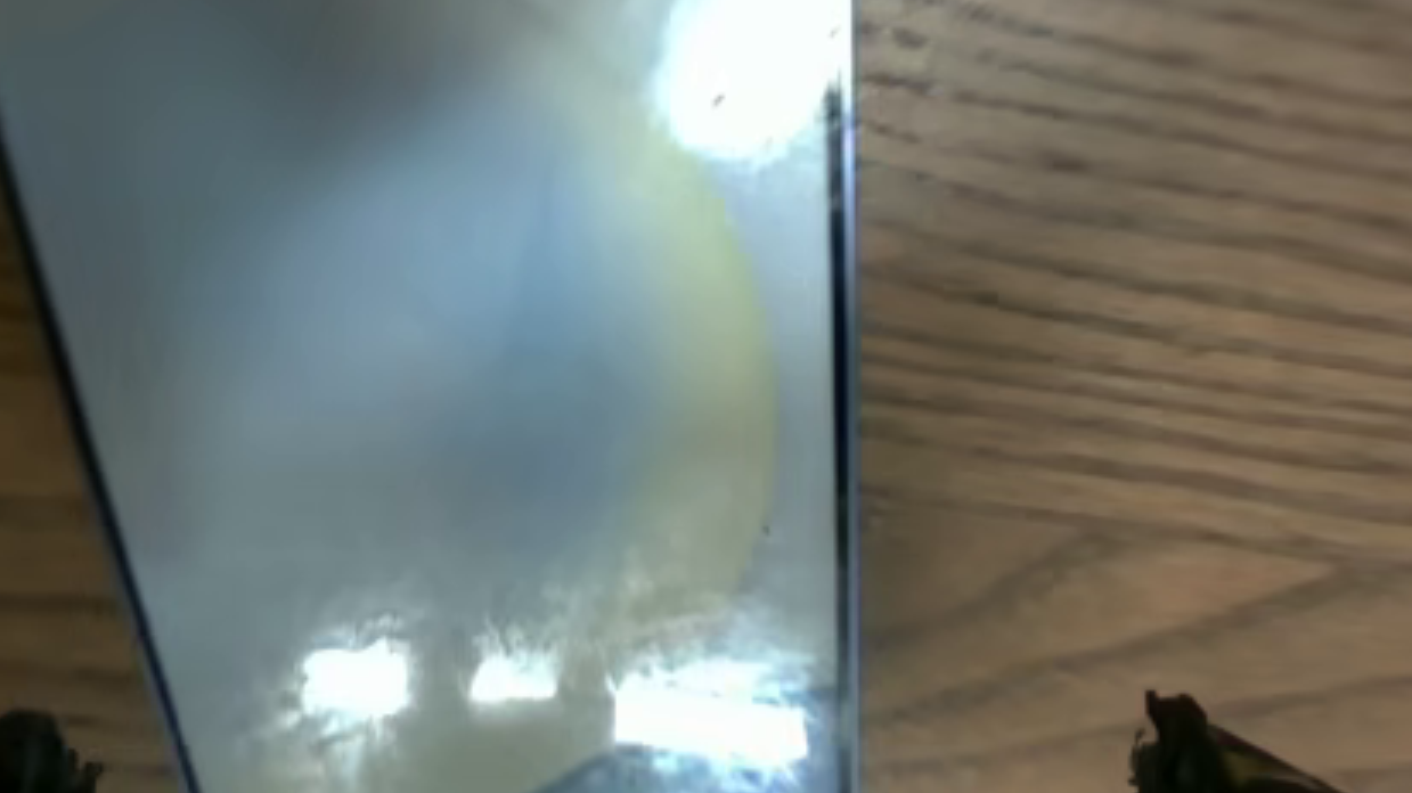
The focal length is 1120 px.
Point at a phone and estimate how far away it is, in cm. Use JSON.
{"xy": [405, 11], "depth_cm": 9.1}
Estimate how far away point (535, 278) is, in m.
0.101
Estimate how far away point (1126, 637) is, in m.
0.134
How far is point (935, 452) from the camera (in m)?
0.123
